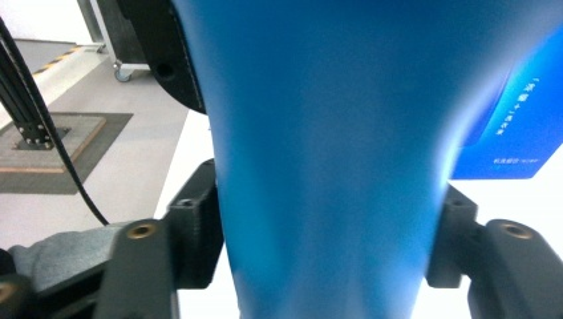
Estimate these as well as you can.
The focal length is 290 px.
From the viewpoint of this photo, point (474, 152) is 0.276 metres away.
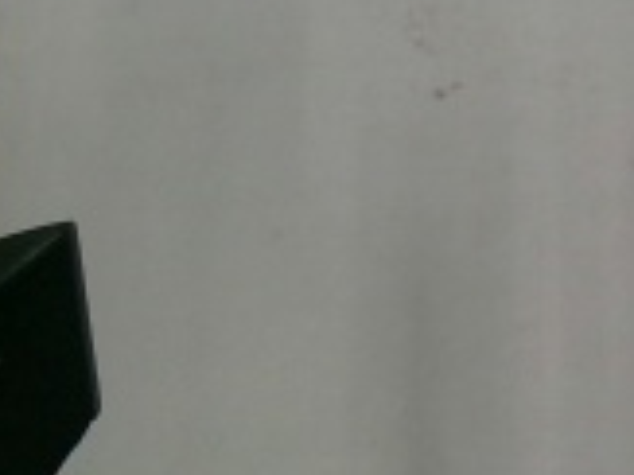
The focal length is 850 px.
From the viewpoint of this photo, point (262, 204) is 0.221 metres away.
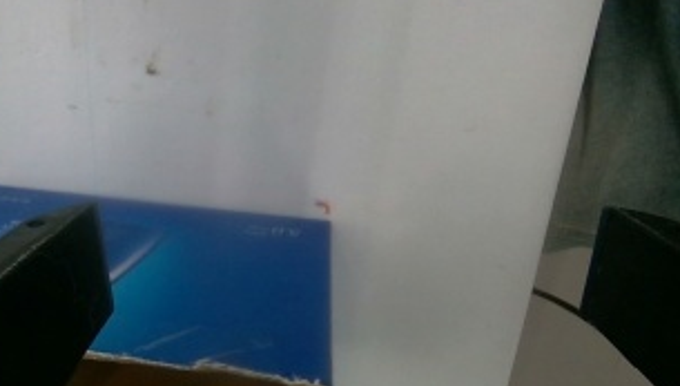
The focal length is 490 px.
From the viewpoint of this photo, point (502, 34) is 0.291 metres away.
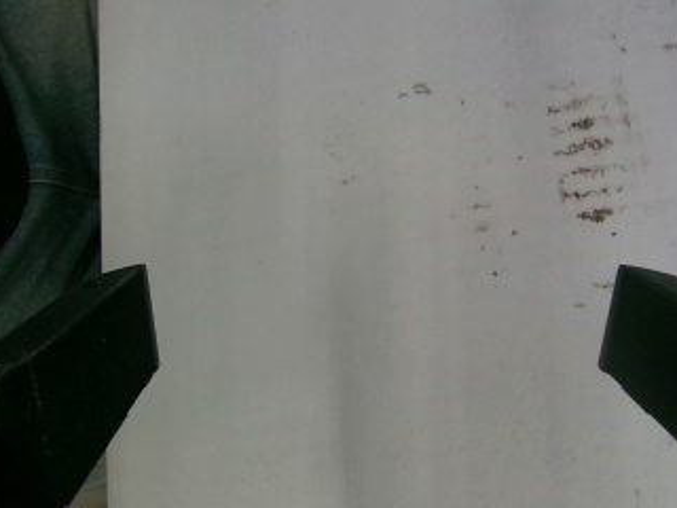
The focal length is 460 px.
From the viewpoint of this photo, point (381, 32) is 0.234 metres away.
